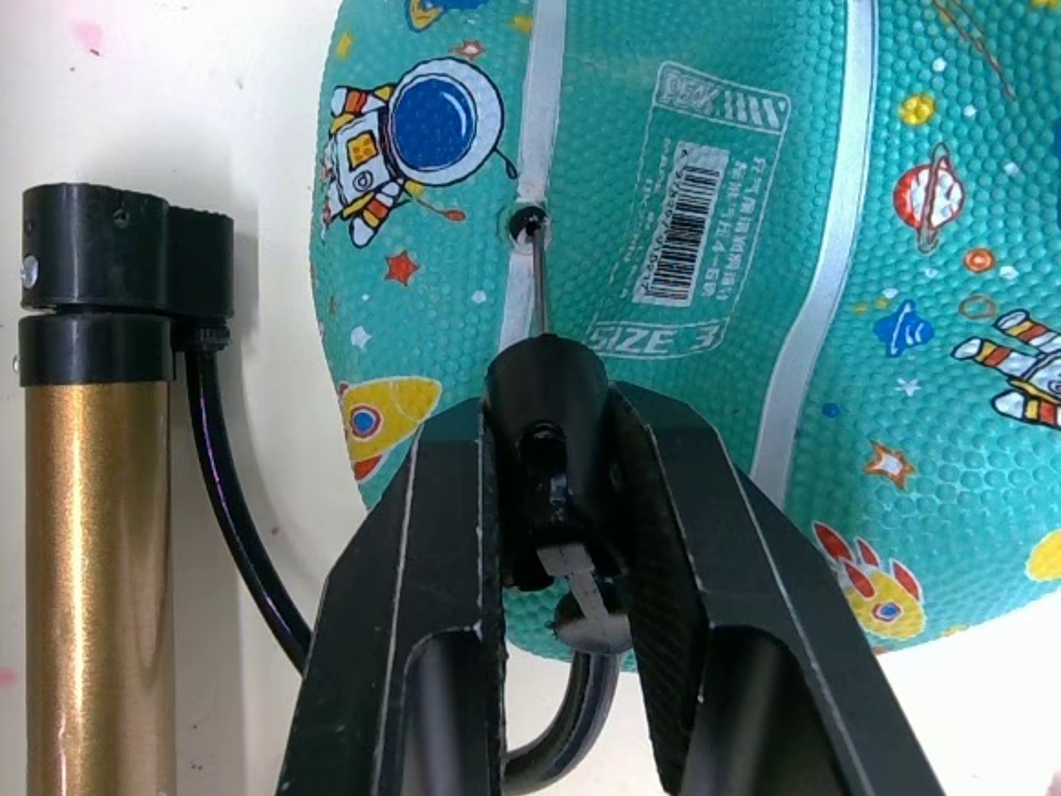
The real-world length of the barcode sticker at x=669, y=272 comes to approximately 29 mm.
Looking through the camera, the barcode sticker at x=669, y=272 is about 125 mm away.
